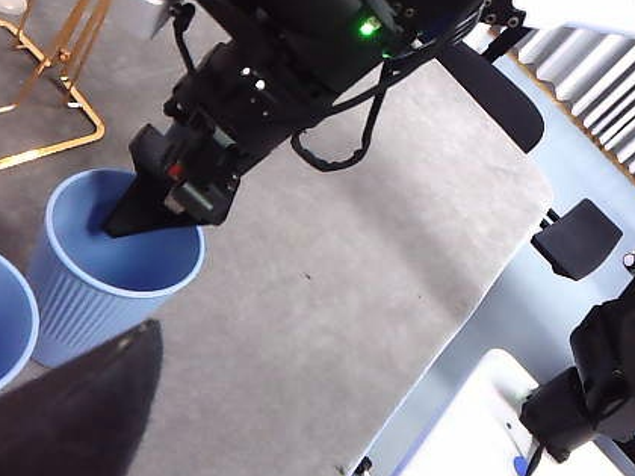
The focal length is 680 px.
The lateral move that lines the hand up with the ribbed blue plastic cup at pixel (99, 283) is 14.5 centimetres left.
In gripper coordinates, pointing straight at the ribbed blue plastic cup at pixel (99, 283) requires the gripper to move down.
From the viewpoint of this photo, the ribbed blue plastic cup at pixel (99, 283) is 34.0 centimetres away.
